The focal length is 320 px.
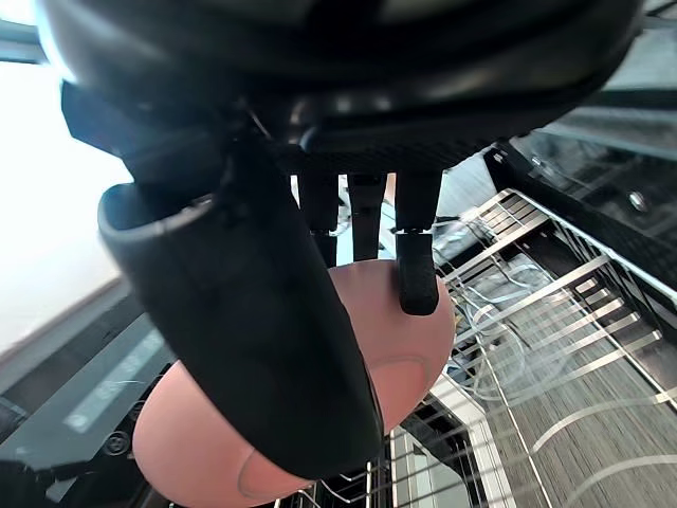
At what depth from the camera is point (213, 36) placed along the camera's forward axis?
0.041m

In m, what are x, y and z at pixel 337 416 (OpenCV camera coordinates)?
(-0.001, 0.032, 0.065)

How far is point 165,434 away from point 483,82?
12.6 cm

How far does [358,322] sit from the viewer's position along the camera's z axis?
0.119 m

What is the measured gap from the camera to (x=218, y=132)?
5.0 cm

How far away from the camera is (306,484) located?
0.136 metres

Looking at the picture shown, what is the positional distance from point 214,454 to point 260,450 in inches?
2.11

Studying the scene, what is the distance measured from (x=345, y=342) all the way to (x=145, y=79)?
54 mm

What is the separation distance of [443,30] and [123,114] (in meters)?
0.049

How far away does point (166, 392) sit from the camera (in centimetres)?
10.4

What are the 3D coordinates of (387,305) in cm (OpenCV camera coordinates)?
(1.8, 1.9, 12.4)

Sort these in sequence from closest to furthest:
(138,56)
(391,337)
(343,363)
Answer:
(138,56) < (343,363) < (391,337)

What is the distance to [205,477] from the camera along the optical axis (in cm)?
10.9

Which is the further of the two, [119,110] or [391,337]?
[391,337]

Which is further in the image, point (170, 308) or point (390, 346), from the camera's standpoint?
point (390, 346)

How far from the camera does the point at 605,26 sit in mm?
43

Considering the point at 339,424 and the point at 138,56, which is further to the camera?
the point at 339,424

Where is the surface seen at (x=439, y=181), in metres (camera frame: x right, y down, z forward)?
(0.035, -0.027, 0.114)

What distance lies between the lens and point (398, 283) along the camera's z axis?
4.82 inches

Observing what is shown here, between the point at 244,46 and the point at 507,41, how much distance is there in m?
0.036

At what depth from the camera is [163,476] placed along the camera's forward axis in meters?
0.105

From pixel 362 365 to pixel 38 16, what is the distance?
0.265 ft

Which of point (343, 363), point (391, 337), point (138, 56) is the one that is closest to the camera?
point (138, 56)
